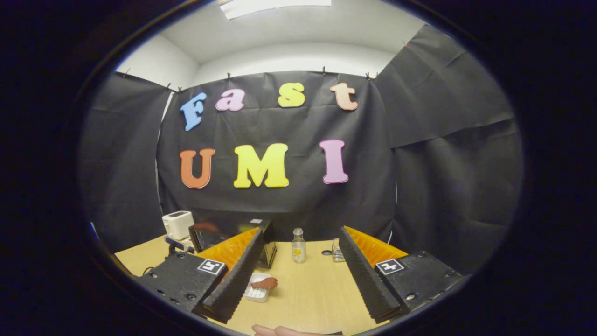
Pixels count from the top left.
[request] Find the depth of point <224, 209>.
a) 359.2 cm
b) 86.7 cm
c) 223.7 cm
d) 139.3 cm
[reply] b
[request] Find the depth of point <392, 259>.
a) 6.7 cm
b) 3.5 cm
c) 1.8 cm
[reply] a
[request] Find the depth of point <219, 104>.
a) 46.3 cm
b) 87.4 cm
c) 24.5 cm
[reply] b
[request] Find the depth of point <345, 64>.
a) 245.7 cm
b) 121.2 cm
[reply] b
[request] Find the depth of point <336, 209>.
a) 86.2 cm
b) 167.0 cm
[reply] a
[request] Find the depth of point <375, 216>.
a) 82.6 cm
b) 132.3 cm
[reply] a
